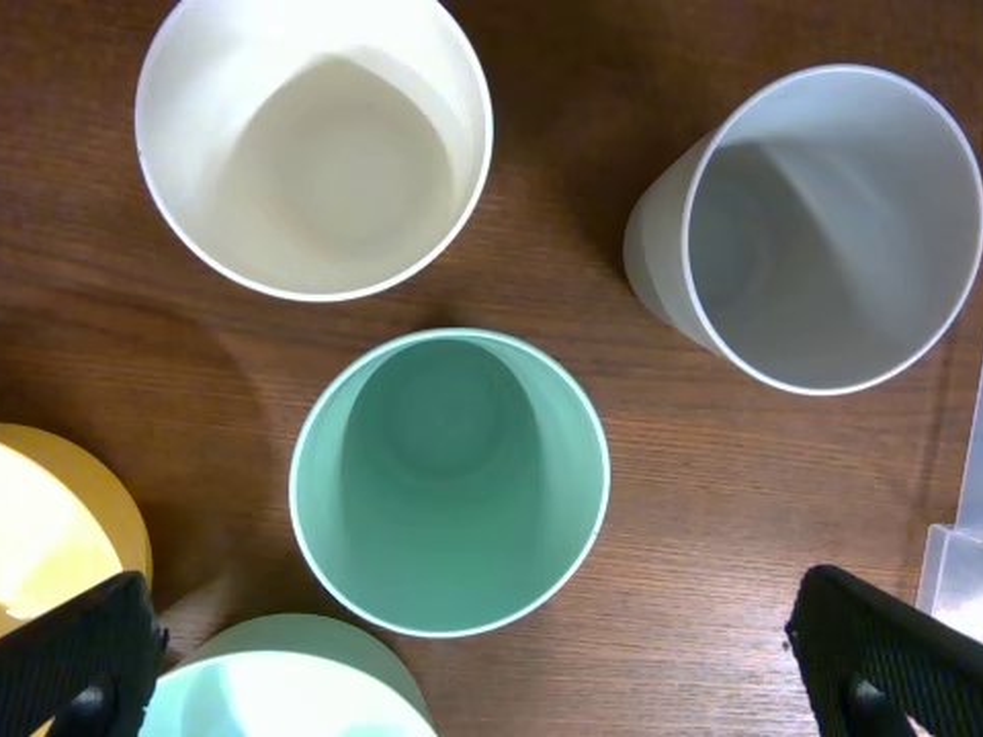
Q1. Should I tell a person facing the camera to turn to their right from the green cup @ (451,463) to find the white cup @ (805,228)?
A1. no

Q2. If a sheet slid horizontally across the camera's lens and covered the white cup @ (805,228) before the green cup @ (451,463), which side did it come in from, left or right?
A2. right

